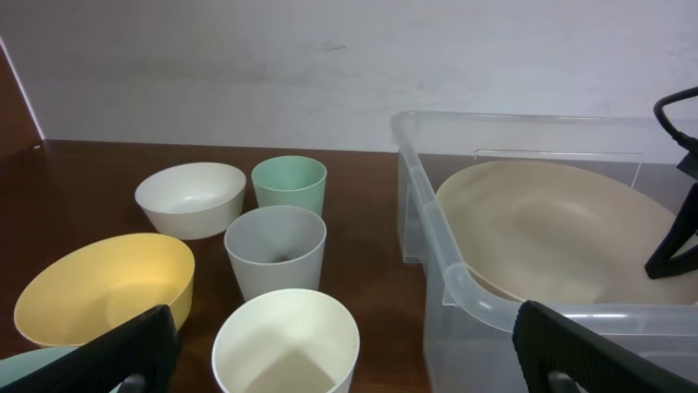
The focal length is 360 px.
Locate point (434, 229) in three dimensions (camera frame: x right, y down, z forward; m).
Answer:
(0.045, 0.017, 0.189)

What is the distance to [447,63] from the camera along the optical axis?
56.0 centimetres

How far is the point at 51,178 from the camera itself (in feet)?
1.704

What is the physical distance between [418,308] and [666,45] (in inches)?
22.70

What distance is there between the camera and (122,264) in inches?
12.71

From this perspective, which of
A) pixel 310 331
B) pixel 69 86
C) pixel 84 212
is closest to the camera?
pixel 310 331

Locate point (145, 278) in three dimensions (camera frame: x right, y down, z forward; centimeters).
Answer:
(-19.4, 7.7, 33.3)

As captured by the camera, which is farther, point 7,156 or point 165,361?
point 7,156

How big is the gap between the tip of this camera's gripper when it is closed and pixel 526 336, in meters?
0.047

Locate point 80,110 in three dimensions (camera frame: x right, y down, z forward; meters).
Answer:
(-0.477, -0.152, 0.617)

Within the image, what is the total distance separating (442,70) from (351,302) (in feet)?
1.344

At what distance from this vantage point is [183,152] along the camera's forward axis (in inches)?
23.99

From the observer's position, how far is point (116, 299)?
313 millimetres

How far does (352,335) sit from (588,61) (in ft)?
1.926

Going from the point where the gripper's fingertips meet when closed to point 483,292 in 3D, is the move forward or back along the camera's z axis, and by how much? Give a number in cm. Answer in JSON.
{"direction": "forward", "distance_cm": 5.3}

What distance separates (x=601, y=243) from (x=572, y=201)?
0.168 ft

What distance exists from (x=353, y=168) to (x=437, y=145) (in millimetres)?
201

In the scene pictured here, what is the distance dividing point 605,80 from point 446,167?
1.225ft

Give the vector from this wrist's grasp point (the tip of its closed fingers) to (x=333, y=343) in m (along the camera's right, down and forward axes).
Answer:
(-0.010, 0.059, 0.130)

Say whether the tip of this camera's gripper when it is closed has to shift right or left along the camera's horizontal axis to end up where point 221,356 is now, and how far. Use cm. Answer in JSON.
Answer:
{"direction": "left", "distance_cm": 6.8}

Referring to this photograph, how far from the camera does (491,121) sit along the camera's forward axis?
1.242 ft

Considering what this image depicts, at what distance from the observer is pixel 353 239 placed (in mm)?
410

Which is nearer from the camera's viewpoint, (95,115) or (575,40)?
(575,40)

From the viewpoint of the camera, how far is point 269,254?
0.317 meters

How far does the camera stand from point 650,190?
1.355ft

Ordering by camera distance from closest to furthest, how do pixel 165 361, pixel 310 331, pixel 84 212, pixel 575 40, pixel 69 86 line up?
1. pixel 165 361
2. pixel 310 331
3. pixel 84 212
4. pixel 575 40
5. pixel 69 86

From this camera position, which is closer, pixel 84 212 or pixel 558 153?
pixel 558 153
